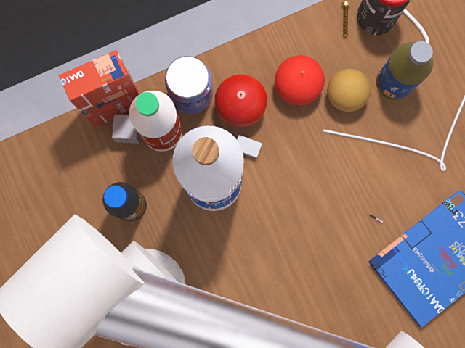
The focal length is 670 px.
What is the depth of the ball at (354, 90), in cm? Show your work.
Actual span: about 6.5 cm
Opposite edges: (327, 90), (370, 90)
Span in the image = 370 - 327 = 43 px
Depth = focal length * actual span / span in the image = 670 * 6.5 / 43 = 101.3 cm
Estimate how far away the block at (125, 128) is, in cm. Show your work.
Actual span: about 4.3 cm
Opposite edges: (125, 142), (127, 115)
Span in the image = sqrt((127 - 125)^2 + (142 - 115)^2) = 27 px
Depth = focal length * actual span / span in the image = 670 * 4.3 / 27 = 106.7 cm
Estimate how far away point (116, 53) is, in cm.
91.1
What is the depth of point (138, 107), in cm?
88.4
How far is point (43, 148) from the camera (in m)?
1.070
